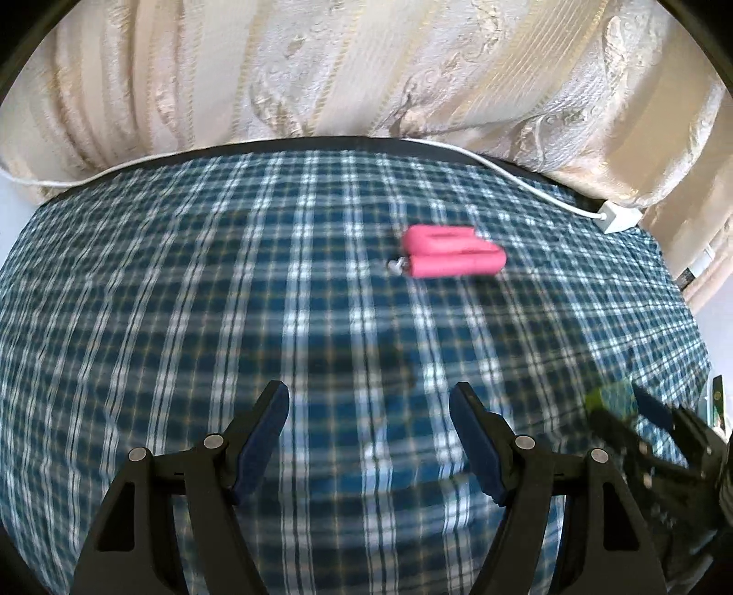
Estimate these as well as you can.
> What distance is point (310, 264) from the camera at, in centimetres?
Around 18.3 centimetres.
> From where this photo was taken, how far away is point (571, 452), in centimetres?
About 12.8 centimetres.
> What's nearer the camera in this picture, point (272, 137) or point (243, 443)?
The closer one is point (243, 443).
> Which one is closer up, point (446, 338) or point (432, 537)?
The closer one is point (432, 537).
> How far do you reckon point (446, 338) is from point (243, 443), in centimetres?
About 12.8 centimetres apart.
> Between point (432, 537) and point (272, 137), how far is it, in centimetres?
40.4 centimetres
